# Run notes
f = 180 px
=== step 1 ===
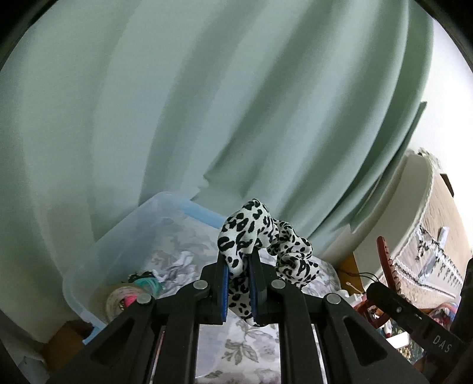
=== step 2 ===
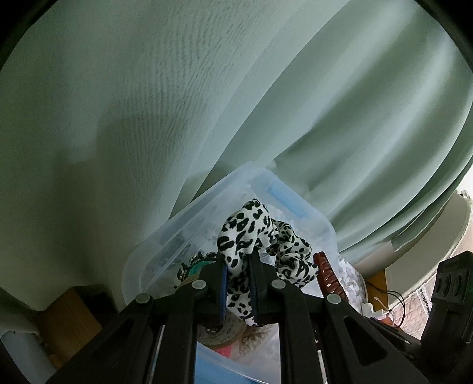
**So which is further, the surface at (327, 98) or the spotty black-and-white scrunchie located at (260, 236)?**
surface at (327, 98)

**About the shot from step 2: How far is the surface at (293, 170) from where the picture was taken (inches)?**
19.6

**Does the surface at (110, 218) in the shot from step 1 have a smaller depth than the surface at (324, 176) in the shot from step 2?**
yes

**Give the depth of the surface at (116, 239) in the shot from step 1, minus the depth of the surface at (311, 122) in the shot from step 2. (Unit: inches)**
-6.4

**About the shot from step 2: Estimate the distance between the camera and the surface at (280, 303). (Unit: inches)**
2.7

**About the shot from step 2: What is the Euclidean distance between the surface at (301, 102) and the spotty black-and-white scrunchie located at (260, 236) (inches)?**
13.2

